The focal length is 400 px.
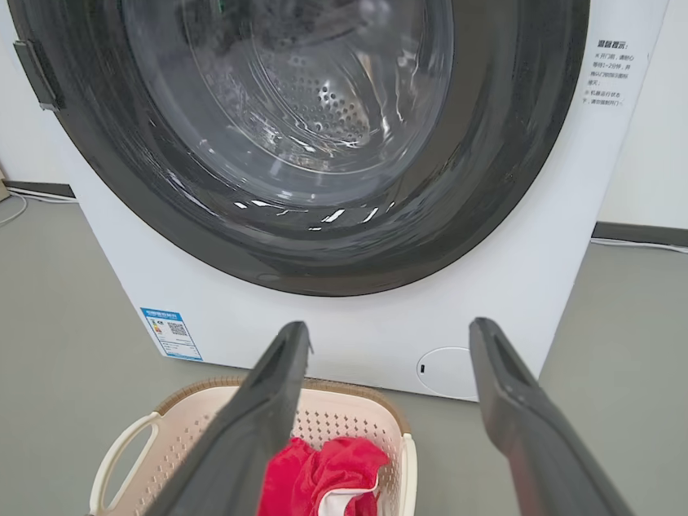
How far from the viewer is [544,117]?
0.304 metres

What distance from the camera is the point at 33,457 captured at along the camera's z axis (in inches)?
24.30

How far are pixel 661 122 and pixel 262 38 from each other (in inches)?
28.56

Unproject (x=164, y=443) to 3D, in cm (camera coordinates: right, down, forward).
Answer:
(-20.2, 20.9, 46.6)

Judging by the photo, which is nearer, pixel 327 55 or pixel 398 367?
pixel 327 55

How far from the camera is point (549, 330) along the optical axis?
460 mm

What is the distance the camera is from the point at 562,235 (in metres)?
0.381

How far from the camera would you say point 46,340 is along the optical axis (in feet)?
2.693

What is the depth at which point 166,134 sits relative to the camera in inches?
17.45

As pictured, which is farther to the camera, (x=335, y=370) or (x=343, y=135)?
(x=335, y=370)

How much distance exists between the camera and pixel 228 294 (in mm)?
568

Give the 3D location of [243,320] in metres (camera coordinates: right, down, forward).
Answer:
(-0.145, 0.092, 0.597)

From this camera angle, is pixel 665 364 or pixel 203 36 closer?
pixel 203 36

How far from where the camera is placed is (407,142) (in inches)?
15.19

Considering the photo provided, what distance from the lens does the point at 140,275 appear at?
594 mm

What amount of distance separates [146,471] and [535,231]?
47.8 centimetres

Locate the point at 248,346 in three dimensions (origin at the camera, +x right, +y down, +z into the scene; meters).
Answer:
(-0.147, 0.137, 0.636)

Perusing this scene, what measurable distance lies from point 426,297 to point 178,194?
0.304 metres

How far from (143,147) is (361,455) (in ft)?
1.339

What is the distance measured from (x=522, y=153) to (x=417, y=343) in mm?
293

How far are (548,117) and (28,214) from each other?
1483 mm
